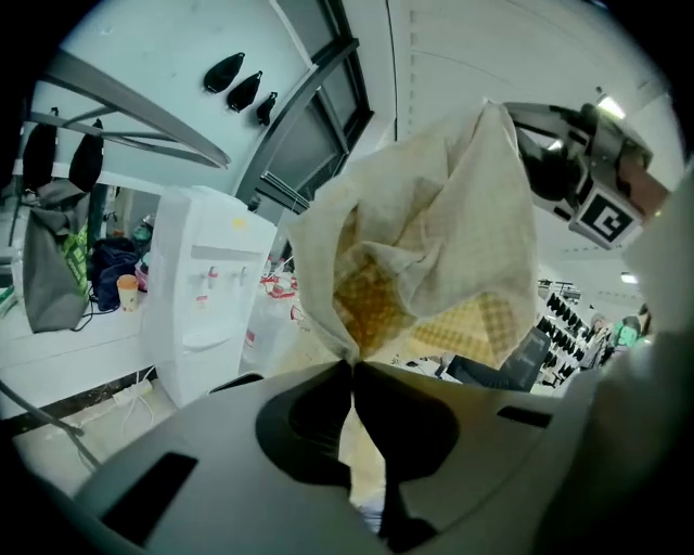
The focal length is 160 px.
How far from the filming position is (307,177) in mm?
1516

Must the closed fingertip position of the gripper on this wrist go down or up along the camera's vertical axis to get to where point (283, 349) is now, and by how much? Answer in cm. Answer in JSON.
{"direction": "down", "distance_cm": 26.9}

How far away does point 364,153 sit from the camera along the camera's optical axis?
1.523m

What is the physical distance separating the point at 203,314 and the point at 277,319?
442 millimetres

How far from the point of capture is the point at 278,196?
1102 mm

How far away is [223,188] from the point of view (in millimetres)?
753

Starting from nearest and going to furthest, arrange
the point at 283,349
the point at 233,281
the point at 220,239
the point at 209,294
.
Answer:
the point at 220,239 < the point at 209,294 < the point at 233,281 < the point at 283,349

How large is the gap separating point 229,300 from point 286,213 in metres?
1.452

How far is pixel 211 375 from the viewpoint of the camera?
1.477 ft

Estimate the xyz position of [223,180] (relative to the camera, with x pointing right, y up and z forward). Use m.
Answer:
(-0.724, 0.574, 0.728)

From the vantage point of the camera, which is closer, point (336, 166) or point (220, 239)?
point (220, 239)

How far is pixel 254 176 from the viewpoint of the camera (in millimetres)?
805

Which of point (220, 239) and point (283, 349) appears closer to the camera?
point (220, 239)

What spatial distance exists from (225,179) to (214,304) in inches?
31.10

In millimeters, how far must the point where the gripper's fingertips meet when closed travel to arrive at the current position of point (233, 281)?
515

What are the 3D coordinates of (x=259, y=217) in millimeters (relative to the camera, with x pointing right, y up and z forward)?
(-260, 181, 426)

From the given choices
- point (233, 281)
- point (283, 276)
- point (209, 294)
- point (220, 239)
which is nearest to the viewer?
point (220, 239)

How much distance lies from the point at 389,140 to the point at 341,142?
863 millimetres

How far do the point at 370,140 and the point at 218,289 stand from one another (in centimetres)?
202.3

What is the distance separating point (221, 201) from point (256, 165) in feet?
2.358

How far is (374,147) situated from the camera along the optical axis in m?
1.497

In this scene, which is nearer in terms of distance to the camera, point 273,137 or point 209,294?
point 209,294

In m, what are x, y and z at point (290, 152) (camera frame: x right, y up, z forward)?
(-0.472, 1.020, 1.079)

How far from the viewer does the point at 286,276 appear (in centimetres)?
149.5

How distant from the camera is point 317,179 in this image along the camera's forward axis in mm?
1579

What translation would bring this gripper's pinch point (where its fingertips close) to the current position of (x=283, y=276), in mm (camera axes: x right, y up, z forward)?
(-614, 75, 1346)
